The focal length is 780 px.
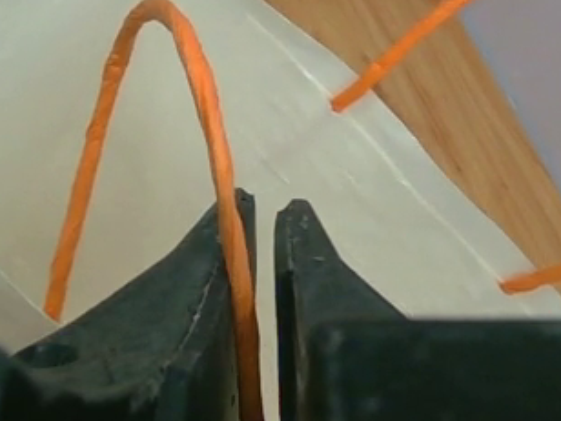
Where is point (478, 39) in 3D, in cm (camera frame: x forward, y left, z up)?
(69.7, -18.1, 15.6)

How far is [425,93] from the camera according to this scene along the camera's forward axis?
63.9 centimetres

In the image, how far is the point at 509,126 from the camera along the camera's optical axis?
67.0 cm

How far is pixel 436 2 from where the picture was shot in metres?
0.700

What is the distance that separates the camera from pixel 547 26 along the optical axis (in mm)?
636

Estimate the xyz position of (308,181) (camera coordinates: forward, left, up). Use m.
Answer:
(0.247, -0.009, 0.010)

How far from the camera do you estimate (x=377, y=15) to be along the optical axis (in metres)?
0.655

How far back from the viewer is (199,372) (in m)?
0.082

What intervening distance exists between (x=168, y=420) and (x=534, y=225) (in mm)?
603

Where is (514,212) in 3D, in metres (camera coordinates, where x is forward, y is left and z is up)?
(0.627, -0.188, -0.001)

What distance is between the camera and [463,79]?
2.195 feet

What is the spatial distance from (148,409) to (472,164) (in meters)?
0.594

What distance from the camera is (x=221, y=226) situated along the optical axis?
4.85 inches

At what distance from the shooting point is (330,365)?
0.036 metres
